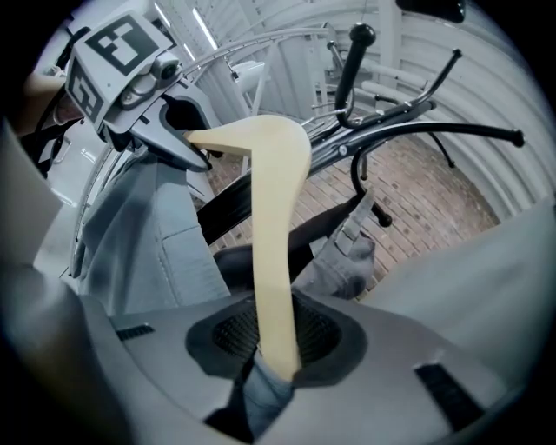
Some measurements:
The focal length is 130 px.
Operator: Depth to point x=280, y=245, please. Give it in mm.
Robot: About 96 mm.
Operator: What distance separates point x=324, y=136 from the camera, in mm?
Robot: Maybe 137 mm.
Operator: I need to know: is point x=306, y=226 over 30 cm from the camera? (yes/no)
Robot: no
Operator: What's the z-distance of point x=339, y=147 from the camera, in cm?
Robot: Roughly 13.4 cm.
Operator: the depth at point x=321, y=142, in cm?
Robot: Approximately 13.7 cm.
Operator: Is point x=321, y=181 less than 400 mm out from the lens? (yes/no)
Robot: no
